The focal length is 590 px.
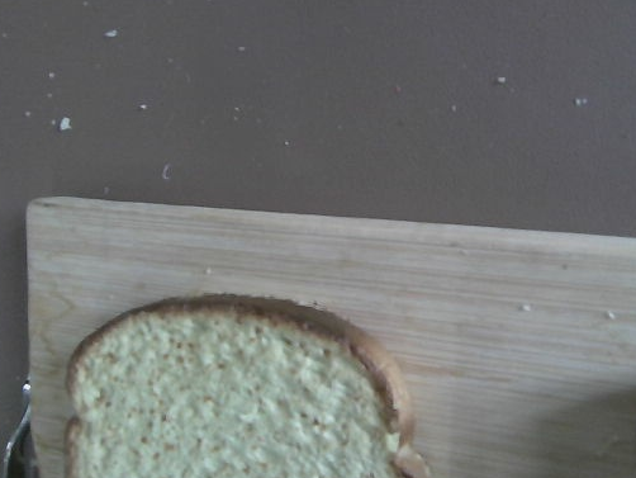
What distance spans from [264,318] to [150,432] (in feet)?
0.16

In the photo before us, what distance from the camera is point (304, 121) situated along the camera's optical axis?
0.612ft

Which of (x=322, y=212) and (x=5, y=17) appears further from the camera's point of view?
(x=5, y=17)

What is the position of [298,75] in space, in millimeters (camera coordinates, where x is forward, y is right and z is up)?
(186, -6, 52)

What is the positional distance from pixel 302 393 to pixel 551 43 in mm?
119

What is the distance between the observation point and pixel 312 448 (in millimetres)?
156

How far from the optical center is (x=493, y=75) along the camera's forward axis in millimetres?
167

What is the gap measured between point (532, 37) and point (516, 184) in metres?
0.04

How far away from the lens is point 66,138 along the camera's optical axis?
216 millimetres

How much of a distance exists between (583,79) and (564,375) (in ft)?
0.27

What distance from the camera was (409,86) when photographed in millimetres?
175

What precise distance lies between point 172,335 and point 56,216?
0.07 metres

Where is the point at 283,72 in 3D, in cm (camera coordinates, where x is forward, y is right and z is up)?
(18.7, -1.1, 5.3)

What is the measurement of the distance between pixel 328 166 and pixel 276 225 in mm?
27

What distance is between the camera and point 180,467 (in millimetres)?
170

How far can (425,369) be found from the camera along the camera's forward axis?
16.3cm

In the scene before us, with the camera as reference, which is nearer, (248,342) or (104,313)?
(248,342)

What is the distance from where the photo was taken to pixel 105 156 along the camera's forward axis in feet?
0.69

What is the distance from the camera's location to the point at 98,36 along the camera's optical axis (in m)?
0.21

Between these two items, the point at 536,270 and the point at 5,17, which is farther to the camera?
the point at 5,17

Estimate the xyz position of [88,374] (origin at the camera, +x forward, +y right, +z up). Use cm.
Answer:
(17.7, -6.8, -4.0)

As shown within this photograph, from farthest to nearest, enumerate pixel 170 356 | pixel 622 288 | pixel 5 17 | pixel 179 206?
pixel 5 17, pixel 179 206, pixel 170 356, pixel 622 288

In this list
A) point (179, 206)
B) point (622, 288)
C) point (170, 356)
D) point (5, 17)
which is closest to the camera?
point (622, 288)
